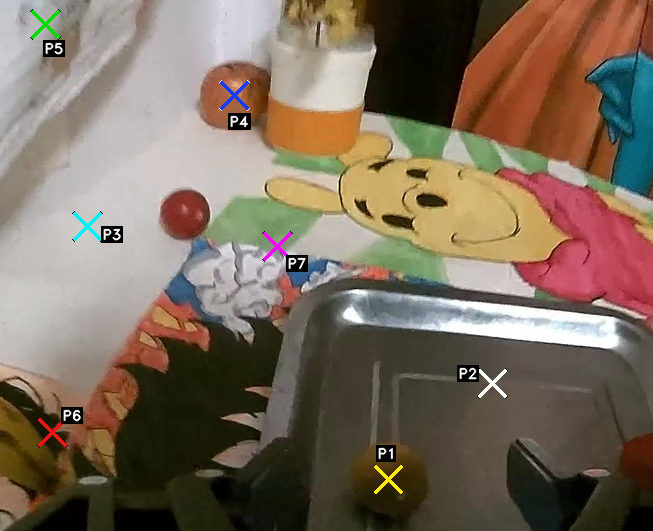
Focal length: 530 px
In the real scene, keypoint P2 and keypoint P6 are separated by 205 mm, point to point.
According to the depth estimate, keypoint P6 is 199 mm from the camera.
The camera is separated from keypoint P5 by 241 mm.
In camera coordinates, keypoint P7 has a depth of 324 mm.
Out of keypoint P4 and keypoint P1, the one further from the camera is keypoint P4.
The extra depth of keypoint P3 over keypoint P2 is 84 mm.
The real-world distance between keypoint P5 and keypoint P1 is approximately 284 mm.
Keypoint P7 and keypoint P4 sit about 193 mm from each other.
